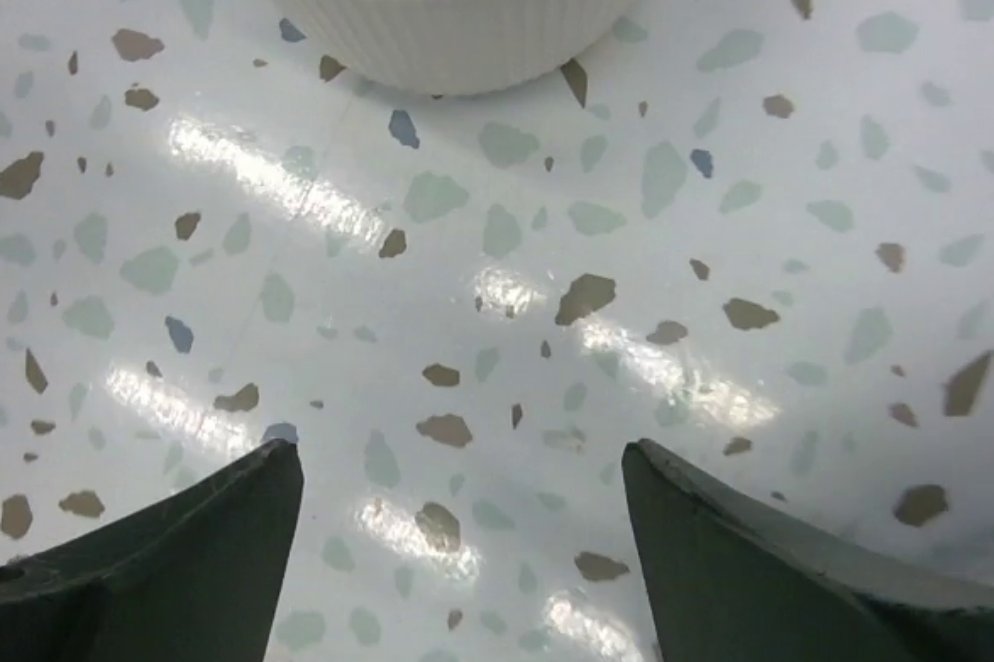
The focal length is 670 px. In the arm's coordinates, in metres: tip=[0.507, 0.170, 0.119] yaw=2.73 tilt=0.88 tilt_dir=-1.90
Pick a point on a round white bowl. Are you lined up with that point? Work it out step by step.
Round white bowl: pixel (491, 33)
Spot straight below the gripper: (488, 420)
Offset right in the picture ≈ 0.006 m
Offset up in the picture ≈ 0.106 m
Picture right, in the arm's axes = (cos(yaw), sin(yaw)) = (cos(2.73), sin(2.73)) = (-0.916, 0.400)
Picture up, in the arm's axes = (-sin(yaw), cos(yaw)) = (-0.400, -0.916)
Move = offset right * picture right + offset up * picture up = 0.006 * (-0.916, 0.400) + 0.106 * (-0.400, -0.916) = (-0.048, -0.095) m
New position = tip + move = (0.507, 0.170) + (-0.048, -0.095) = (0.459, 0.075) m
Distance to move = sqrt((-0.048)^2 + (-0.095)^2) = 0.106 m
Lined up (within 0.02 m)? 0.106 >= 0.02, so no
